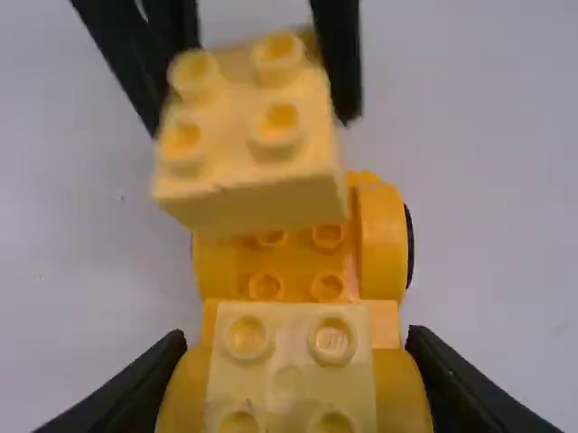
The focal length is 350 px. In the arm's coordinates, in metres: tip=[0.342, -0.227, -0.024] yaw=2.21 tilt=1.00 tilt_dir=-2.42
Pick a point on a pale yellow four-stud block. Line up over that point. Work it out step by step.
Pale yellow four-stud block: at (289, 370)
Spot straight below the gripper: (298, 347)
Error right in the image: about 0.001 m
Error up in the image: about -0.009 m
Image right, in the arm's axes = (cos(yaw), sin(yaw)) = (cos(2.21), sin(2.21)) = (-0.597, 0.803)
Image up, in the arm's axes = (-sin(yaw), cos(yaw)) = (-0.803, -0.597)
Move = error right * image right + error up * image up = 0.001 * (-0.597, 0.803) + (-0.009) * (-0.803, -0.597) = (0.007, 0.006) m
Goal = tip + move = (0.342, -0.227) + (0.007, 0.006) = (0.349, -0.221) m
Distance to move = sqrt(0.007^2 + 0.006^2) = 0.009 m
Lined up before moving (within 0.02 m)? 0.009 < 0.02, so yes
